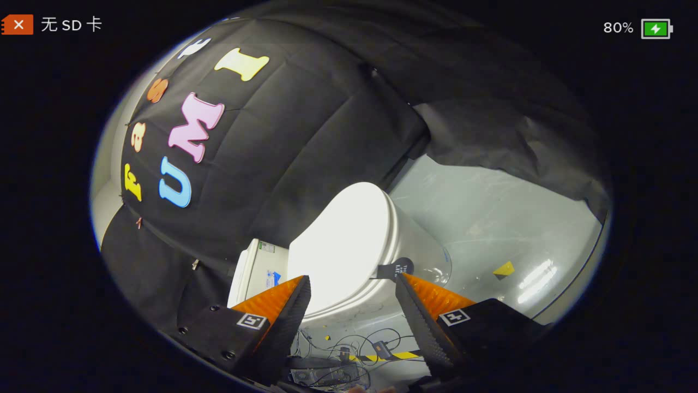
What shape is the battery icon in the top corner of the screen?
It is a small rectangle with a little nub on one end.

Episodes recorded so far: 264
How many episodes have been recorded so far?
264 episodes

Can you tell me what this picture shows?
A fisheye view shows a gripper with two orange and black fingers in front of a white toilet, with black cloth and colourful letters behind it.

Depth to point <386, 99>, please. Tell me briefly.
The range from the camera to point <386, 99> is 69.8 centimetres.

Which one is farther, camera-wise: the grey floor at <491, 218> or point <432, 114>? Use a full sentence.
Ranking the grey floor at <491, 218> and point <432, 114> by depth, the farther comes out as point <432, 114>.

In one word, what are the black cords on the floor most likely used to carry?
Electricity

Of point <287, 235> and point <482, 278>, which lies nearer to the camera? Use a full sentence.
Looking at point <287, 235> and point <482, 278>, what sits nearer the lens is point <482, 278>.

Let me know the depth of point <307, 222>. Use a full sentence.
In this image, the depth of point <307, 222> is roughly 98.8 centimetres.

